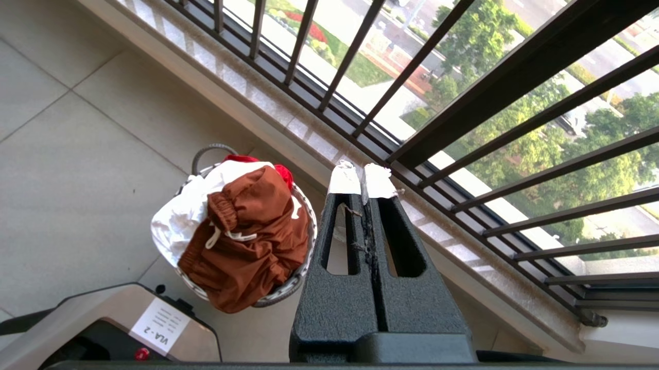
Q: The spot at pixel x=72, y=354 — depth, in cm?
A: 77.7 cm
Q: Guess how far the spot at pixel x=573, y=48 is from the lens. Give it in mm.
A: 537 mm
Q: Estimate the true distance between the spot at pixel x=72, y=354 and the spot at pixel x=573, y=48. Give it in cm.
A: 120.5 cm
